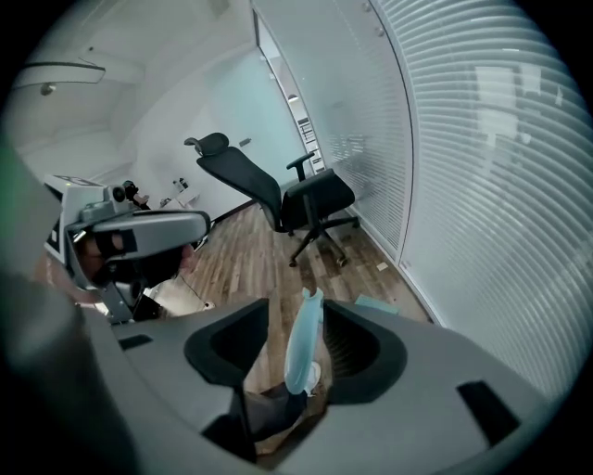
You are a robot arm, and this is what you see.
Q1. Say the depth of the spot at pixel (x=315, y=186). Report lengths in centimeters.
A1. About 61.9 cm

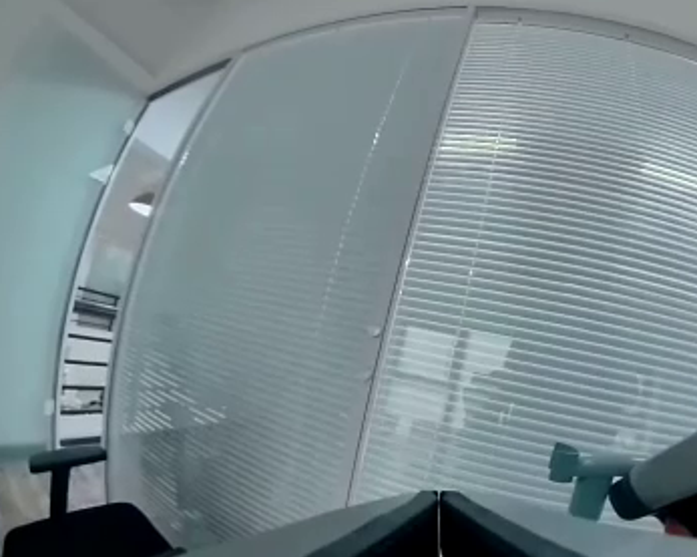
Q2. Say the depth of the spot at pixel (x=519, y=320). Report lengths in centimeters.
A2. About 55.4 cm

